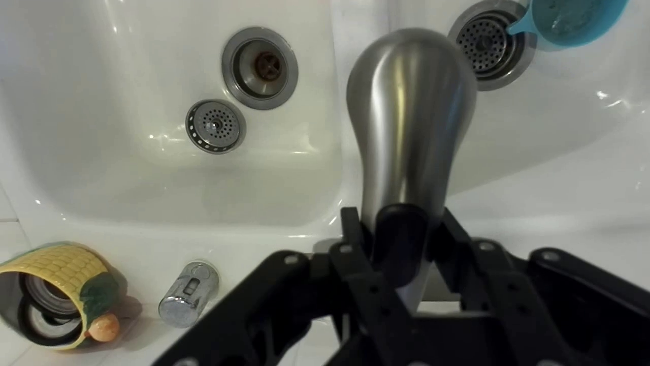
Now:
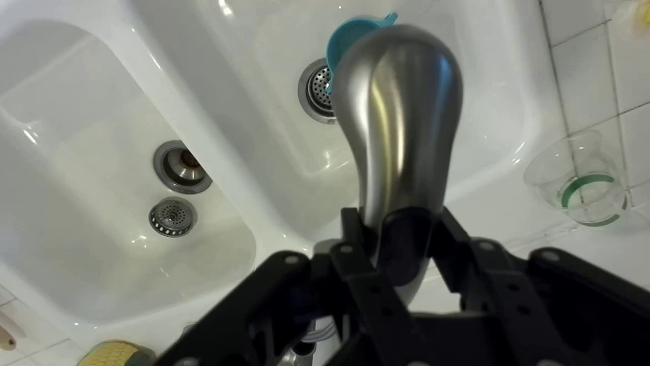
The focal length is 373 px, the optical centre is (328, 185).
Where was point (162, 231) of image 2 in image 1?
[195, 138]
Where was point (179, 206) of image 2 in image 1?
[229, 116]
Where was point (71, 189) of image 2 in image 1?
[105, 37]
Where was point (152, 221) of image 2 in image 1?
[189, 120]
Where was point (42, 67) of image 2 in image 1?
out of view
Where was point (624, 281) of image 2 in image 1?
on the gripper
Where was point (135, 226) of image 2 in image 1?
[161, 120]
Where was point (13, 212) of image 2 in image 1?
[24, 18]
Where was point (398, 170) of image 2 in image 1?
moved
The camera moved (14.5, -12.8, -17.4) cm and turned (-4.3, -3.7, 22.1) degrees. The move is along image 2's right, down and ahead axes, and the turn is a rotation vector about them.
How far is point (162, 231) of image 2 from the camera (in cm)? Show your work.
Match in image 1: (195, 138)
Lens distortion: small
Without the rotation = (195, 138) rotated by (4.3, 3.7, -22.1) degrees = (207, 160)
Disparity in y = 160 - 231 = -71 px
Pixels from centre = 160 - 185 = -25 px
Depth = (focal length · move down - pixels from centre · move ahead) / disparity = (373 · (-12.8) - (-25) · (-17.4)) / (-71) = (-4774.4 - 435) / (-71) = -5209.4 / (-71) = 73.4 cm
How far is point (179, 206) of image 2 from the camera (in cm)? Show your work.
Match in image 1: (229, 116)
Lens distortion: small
Without the rotation = (229, 116) rotated by (4.3, 3.7, -22.1) degrees = (229, 127)
Disparity in y = 127 - 206 = -79 px
Pixels from centre = 127 - 185 = -58 px
Depth = (focal length · move down - pixels from centre · move ahead) / disparity = (373 · (-12.8) - (-58) · (-17.4)) / (-79) = (-4774.4 - 1009.2) / (-79) = -5783.6 / (-79) = 73.2 cm
